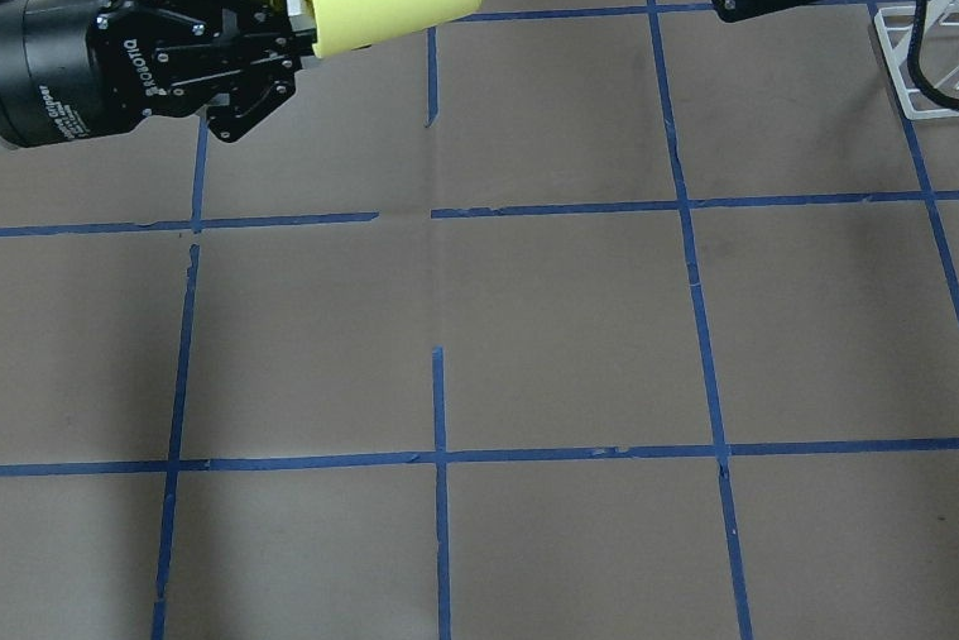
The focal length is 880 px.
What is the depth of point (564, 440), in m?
0.788
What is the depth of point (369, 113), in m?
0.939
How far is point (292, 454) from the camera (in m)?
0.794
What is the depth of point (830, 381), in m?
0.796
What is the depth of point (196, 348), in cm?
83.8
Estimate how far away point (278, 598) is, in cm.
74.4
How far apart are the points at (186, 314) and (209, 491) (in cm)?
17.1
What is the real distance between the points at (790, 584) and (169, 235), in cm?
64.9
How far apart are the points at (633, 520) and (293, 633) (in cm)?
30.2
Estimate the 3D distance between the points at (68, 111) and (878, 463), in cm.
71.2
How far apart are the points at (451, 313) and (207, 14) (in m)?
0.464
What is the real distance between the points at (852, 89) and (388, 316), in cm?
53.4
